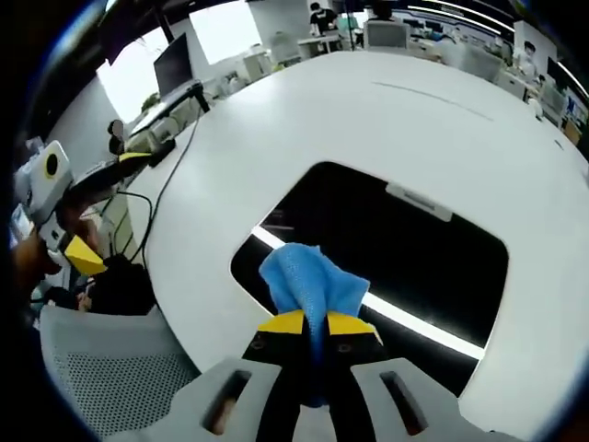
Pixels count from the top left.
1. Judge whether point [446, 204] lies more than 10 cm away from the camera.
yes
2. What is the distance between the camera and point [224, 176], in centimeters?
25.2 cm
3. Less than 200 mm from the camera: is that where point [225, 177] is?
no
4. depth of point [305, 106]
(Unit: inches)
12.8 in
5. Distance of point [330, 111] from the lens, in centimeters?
29.0 cm
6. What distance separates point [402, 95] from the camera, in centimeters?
29.7 cm
